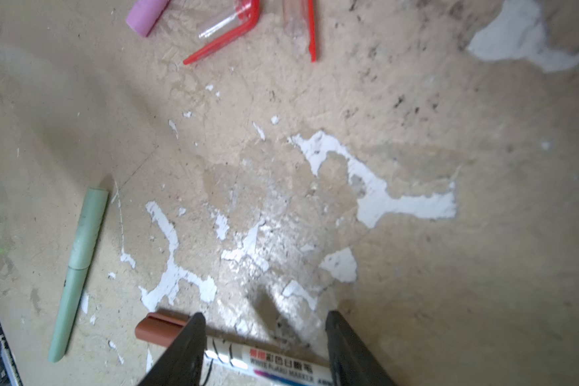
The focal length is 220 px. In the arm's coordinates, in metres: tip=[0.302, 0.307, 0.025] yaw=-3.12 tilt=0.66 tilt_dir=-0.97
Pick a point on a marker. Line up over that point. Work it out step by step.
Marker: pixel (273, 361)
Where the gripper would land: (276, 313)
Gap right in the image ~ -0.001 m
Gap up in the image ~ -0.020 m
Image right, in the arm's axes = (cos(yaw), sin(yaw)) = (cos(-3.12), sin(-3.12)) = (-1.000, -0.022)
Image up, in the arm's axes = (-sin(yaw), cos(yaw)) = (0.022, -1.000)
Move = gap right * image right + gap up * image up = -0.001 * (-1.000, -0.022) + (-0.020) * (0.022, -1.000) = (0.001, 0.020) m
New position = tip + move = (0.302, 0.307) + (0.001, 0.020) = (0.303, 0.327) m
Length of the move = sqrt(0.001**2 + 0.020**2) = 0.02002 m
Lined up before moving (within 0.02 m)? 0.02002 >= 0.02, so no
